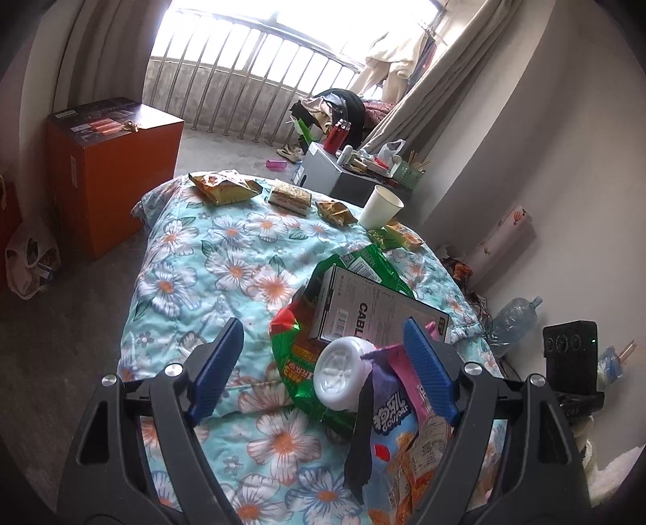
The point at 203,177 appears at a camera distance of 36.5 cm.
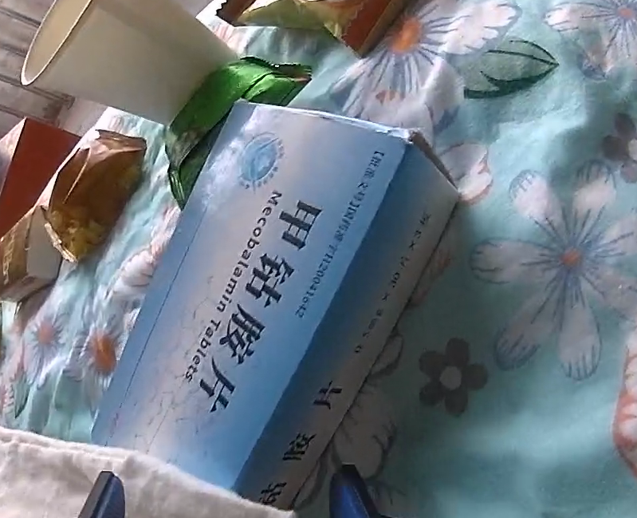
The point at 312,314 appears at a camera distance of 11.6 cm.
